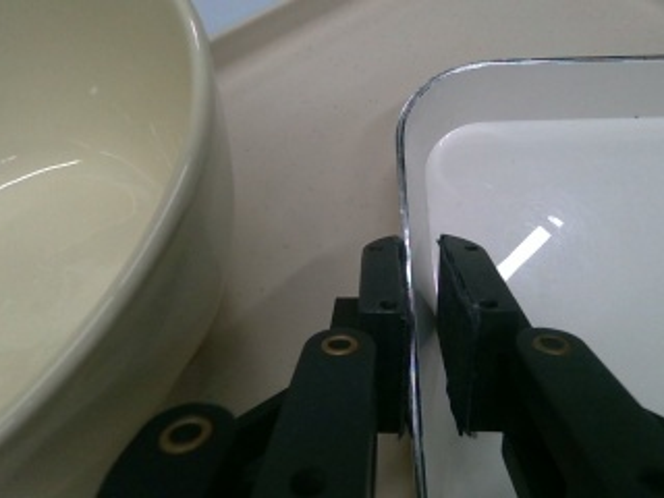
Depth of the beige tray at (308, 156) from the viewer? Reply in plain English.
It's about 14.0 centimetres away.

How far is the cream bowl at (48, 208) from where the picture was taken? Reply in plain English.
13.9 centimetres.

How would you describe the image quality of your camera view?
Slightly soft and grainy

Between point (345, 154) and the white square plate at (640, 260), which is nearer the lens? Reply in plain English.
It's the white square plate at (640, 260).

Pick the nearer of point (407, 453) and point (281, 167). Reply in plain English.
Closer: point (407, 453)

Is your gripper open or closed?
Slightly open

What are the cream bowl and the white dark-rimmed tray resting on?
They are both resting on a beige surface with a raised edge.

